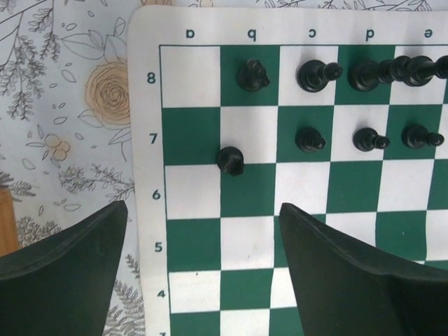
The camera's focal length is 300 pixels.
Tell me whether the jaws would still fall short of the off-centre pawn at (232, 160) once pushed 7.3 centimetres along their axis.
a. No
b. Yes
a. No
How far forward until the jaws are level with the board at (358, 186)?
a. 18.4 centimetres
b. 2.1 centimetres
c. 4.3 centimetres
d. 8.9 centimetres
c. 4.3 centimetres
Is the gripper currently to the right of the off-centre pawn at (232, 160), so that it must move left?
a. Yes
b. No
b. No
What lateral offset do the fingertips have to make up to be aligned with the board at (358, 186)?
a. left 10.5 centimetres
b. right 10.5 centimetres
b. right 10.5 centimetres
